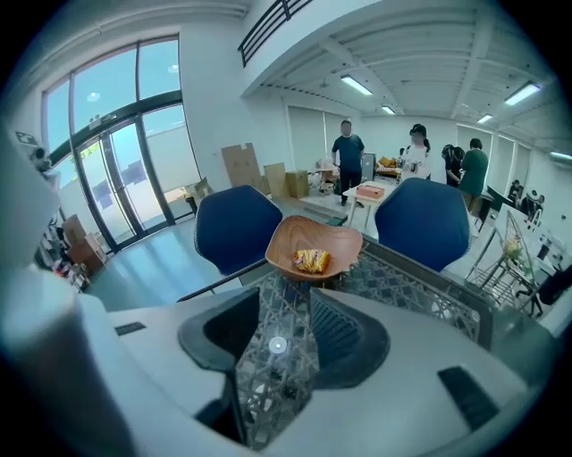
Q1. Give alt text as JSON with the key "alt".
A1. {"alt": "Wide-angle view from a gripper over a glass table in a bright room, with people in the background"}

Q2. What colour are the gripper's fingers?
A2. Black

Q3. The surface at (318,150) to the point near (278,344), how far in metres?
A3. 4.85

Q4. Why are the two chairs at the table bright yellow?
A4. The two chairs at the table are dark blue, not yellow.

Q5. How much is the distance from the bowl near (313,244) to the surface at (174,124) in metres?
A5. 3.61

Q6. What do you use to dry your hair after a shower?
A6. A towel or hair dryer

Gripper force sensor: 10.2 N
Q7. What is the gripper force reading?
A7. 10.2 N

